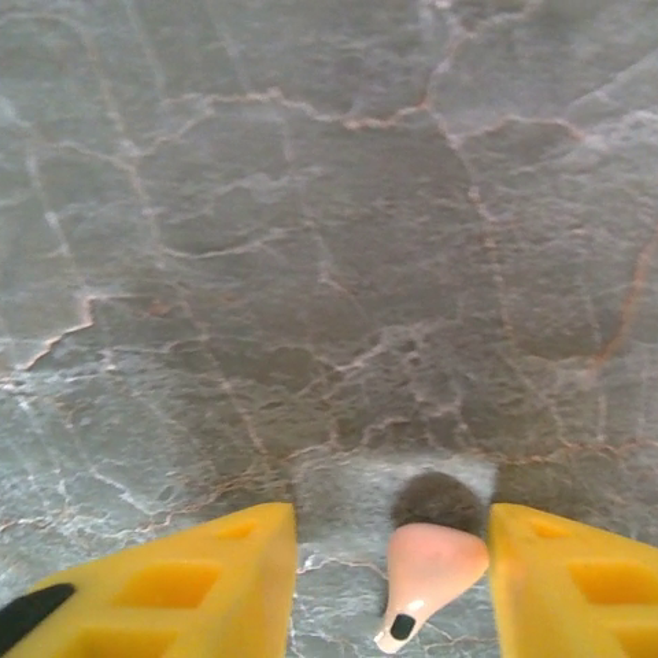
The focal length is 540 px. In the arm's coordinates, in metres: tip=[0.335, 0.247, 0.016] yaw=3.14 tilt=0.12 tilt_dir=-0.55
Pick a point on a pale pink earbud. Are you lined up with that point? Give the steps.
Pale pink earbud: at (435, 561)
Where the gripper would land: (392, 526)
Error right in the picture ~ 0.008 m
Error up in the picture ~ 0.000 m
Picture right, in the arm's axes = (cos(yaw), sin(yaw)) = (cos(3.14), sin(3.14)) = (-1.000, 0.002)
Picture up, in the arm's axes = (-sin(yaw), cos(yaw)) = (-0.002, -1.000)
Move = error right * picture right + error up * picture up = 0.008 * (-1.000, 0.002) + 0.000 * (-0.002, -1.000) = (-0.008, 0.000) m
Target = tip + move = (0.335, 0.247) + (-0.008, 0.000) = (0.327, 0.247) m
Distance to move = sqrt((-0.008)**2 + 0.000**2) = 0.008 m
Lined up (within 0.02 m)? 0.008 < 0.02, so yes
